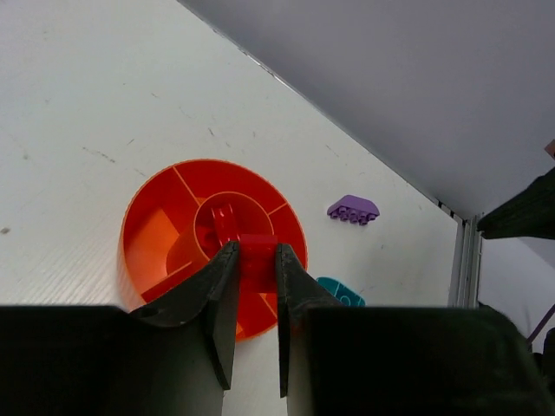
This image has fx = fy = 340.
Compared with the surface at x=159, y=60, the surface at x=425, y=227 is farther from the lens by 10.1 centimetres.
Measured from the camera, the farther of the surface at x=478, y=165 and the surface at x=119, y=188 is the surface at x=478, y=165.
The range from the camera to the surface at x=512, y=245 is 61.8 centimetres.
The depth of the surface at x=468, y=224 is 61.3 centimetres.
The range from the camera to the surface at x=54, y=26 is 38.3 centimetres.
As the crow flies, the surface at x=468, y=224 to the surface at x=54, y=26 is 68.9 centimetres.
